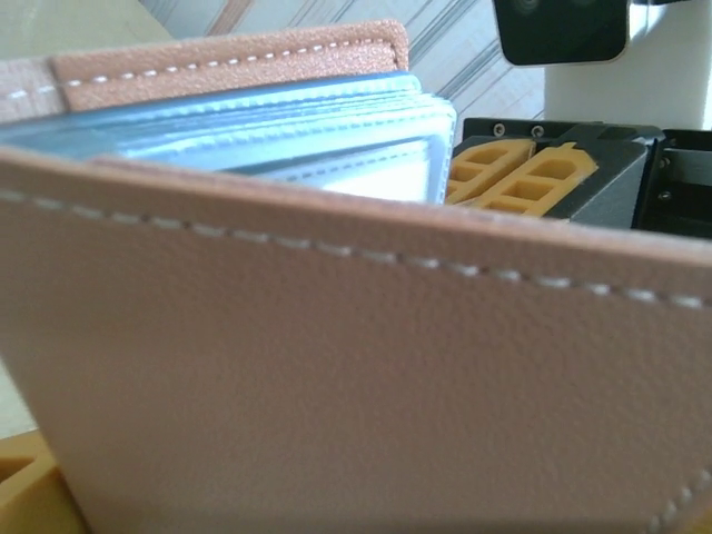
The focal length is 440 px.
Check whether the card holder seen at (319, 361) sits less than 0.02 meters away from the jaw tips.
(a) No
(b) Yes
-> (a)
